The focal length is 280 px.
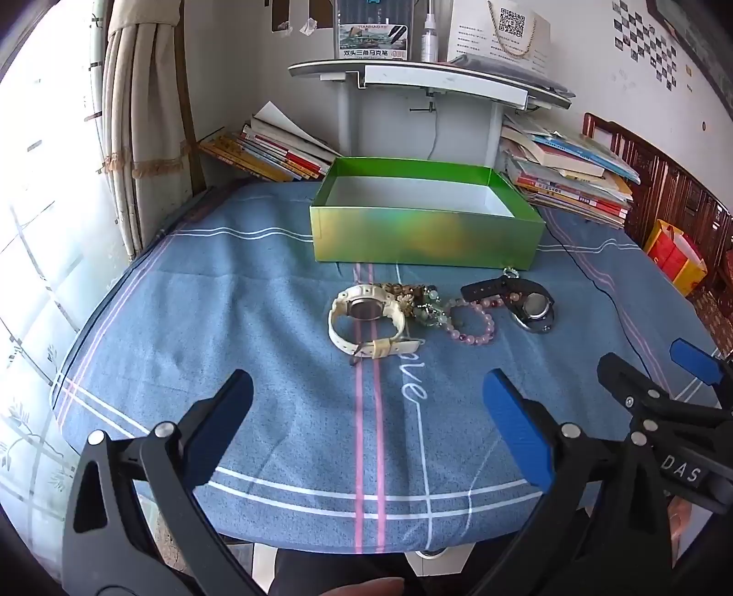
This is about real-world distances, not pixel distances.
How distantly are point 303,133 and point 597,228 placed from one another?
618 millimetres

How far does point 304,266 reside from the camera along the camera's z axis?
321mm

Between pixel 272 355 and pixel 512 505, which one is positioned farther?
pixel 272 355

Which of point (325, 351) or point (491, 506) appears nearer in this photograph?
point (491, 506)

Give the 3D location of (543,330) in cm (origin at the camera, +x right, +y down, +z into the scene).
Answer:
(18.1, 4.1, 24.5)

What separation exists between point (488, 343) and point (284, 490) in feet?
0.69

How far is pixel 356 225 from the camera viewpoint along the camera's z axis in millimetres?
296

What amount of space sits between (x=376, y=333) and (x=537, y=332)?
0.539ft

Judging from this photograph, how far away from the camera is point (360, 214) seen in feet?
0.94

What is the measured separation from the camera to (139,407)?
175 mm

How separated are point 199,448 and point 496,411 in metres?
0.10

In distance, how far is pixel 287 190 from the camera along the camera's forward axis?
49.2 cm

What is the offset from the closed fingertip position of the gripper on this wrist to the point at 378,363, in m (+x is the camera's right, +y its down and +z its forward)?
(0.010, 0.025, 0.097)

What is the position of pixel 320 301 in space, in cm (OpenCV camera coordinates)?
(-4.7, 1.1, 28.2)

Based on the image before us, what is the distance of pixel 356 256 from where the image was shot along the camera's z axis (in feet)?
1.06

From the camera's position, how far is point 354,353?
0.23m

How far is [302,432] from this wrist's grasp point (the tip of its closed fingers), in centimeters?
9.3

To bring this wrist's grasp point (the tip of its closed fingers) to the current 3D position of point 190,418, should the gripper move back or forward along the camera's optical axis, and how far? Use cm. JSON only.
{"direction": "back", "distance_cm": 6.3}

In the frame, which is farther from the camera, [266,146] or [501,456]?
[266,146]

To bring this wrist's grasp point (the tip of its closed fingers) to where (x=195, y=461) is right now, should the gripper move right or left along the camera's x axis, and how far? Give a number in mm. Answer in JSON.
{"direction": "left", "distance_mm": 47}

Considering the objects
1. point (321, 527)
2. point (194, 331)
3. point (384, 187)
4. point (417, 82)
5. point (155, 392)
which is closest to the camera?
point (321, 527)

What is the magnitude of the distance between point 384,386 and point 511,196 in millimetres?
329

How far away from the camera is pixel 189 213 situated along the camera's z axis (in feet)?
1.45

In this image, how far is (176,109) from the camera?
31.9 centimetres

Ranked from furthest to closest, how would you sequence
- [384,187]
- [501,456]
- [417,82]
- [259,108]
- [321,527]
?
1. [259,108]
2. [384,187]
3. [417,82]
4. [501,456]
5. [321,527]

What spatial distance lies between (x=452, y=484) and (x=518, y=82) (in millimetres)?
496

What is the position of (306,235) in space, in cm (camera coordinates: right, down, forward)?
(-8.2, -7.6, 37.7)
